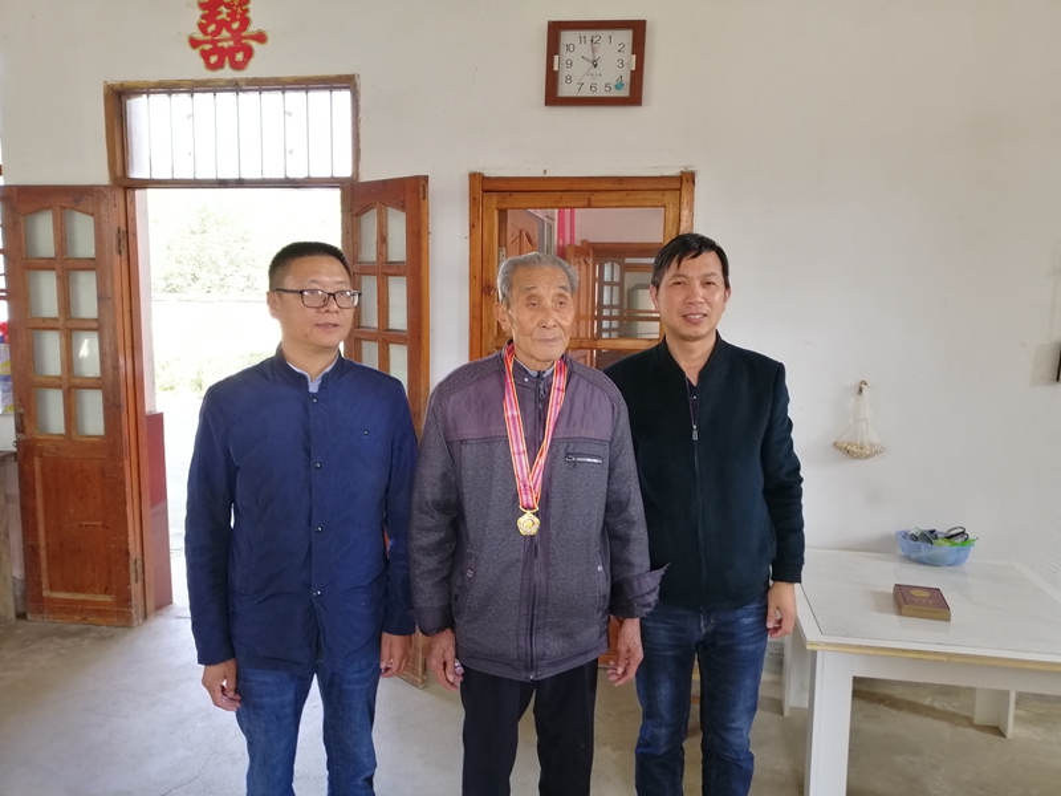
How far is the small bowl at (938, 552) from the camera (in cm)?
301.3
